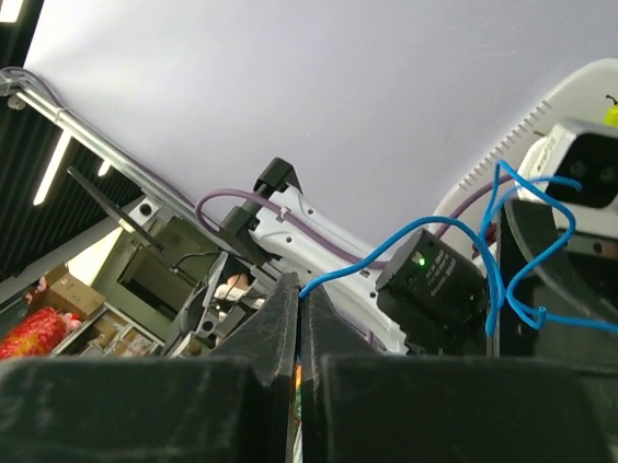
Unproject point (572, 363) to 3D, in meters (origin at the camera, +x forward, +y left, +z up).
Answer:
(0.165, -0.103, -0.052)

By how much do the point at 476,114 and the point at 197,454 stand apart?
0.746 meters

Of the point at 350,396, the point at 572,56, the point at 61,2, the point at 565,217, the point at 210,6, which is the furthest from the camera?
the point at 61,2

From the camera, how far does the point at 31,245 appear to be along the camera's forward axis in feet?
12.598

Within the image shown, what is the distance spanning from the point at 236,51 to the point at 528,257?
66.5 centimetres

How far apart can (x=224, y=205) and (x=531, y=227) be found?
71.5cm

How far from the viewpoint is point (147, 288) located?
4.592 metres

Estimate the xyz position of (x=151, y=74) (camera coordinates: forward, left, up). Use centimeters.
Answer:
(77.6, 28.5, 28.4)

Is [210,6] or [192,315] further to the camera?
[192,315]

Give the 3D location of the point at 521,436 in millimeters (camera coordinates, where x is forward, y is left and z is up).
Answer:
(31, -16, -15)

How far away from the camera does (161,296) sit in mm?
4602

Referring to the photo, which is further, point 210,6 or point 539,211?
point 210,6

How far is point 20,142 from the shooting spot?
2.771 meters

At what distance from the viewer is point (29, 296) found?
362.1 centimetres

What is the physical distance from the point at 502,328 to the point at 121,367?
18.6 cm

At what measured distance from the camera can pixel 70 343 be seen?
347.4cm

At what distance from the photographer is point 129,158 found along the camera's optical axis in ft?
2.766

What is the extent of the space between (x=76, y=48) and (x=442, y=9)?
644 mm

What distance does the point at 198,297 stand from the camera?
794mm

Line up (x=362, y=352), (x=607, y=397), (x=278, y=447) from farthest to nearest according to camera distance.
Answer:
(x=607, y=397) → (x=362, y=352) → (x=278, y=447)

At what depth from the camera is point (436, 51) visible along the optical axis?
0.665 m

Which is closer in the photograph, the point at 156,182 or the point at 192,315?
the point at 192,315

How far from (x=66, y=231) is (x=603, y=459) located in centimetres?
489.4
